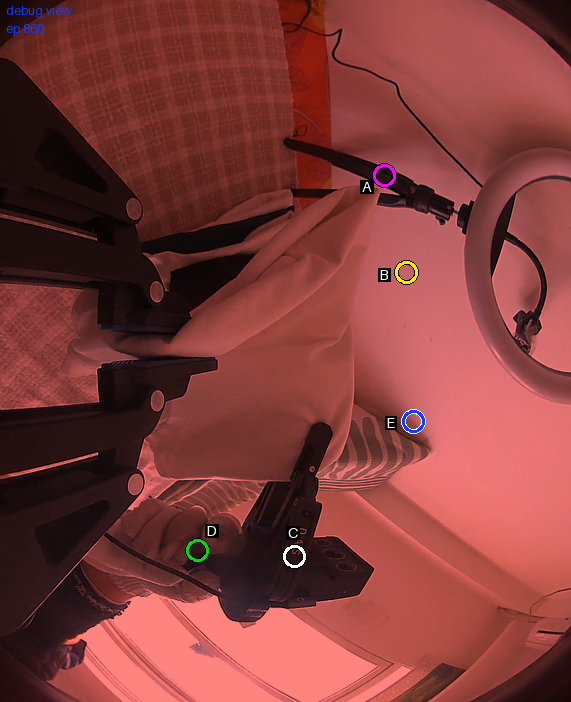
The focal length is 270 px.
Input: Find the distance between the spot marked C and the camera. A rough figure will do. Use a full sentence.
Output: The spot marked C has a depth from the camera of 13cm.
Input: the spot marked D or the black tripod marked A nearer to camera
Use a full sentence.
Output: Between the spot marked D and the black tripod marked A, the lens is nearest to the spot marked D.
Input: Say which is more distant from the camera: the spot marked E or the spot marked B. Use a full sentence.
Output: Of the pair the spot marked E and the spot marked B, the one farther out is the spot marked E.
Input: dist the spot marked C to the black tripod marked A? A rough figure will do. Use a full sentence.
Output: The direct distance between the spot marked C and the black tripod marked A works out to 35cm.
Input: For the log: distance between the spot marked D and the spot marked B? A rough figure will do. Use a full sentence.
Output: The spot marked D and the spot marked B are 44cm apart.
